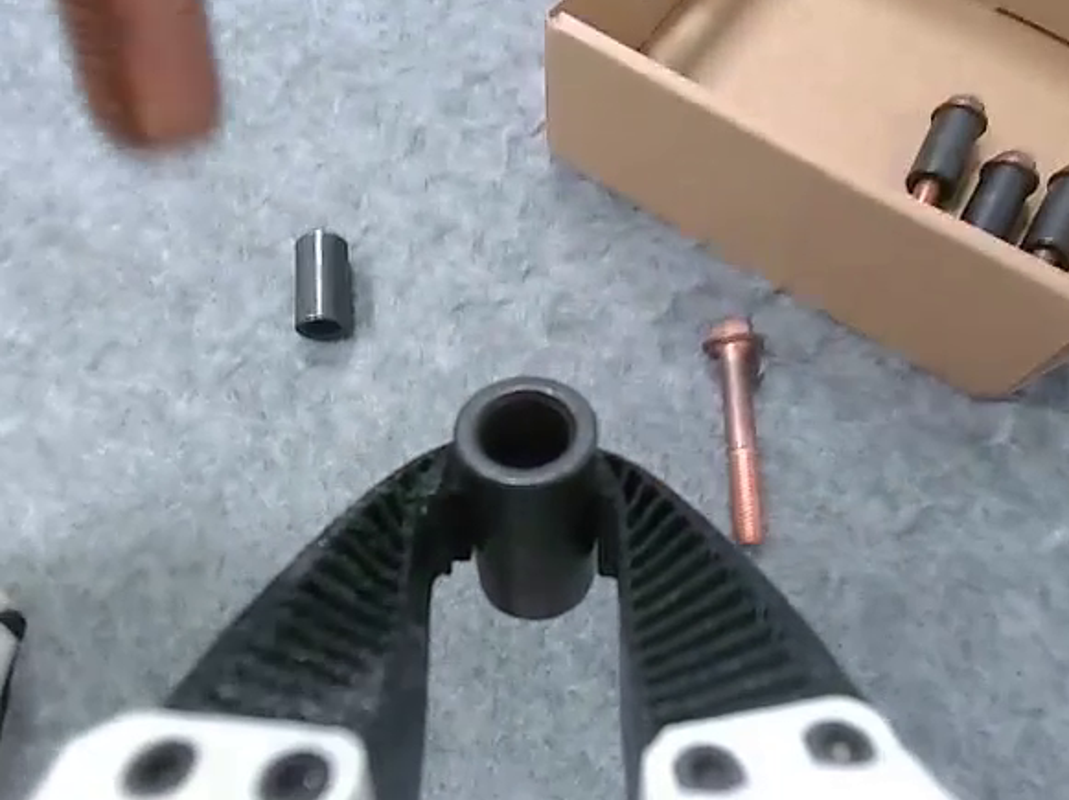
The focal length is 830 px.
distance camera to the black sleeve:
11 centimetres
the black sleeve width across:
2 centimetres
